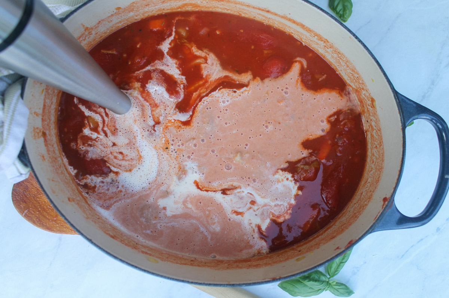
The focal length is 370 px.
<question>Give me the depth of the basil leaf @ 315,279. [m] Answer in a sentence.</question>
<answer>The camera sees the basil leaf @ 315,279 at a depth of 0.346 m.</answer>
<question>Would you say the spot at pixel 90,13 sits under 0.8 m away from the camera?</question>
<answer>Yes.</answer>
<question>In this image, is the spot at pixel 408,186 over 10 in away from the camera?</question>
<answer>Yes.</answer>
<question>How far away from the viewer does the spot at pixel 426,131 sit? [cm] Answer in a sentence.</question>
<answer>The distance between the lens and the spot at pixel 426,131 is 36.4 cm.</answer>
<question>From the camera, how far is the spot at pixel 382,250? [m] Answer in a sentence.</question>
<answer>The distance between the lens and the spot at pixel 382,250 is 0.368 m.</answer>
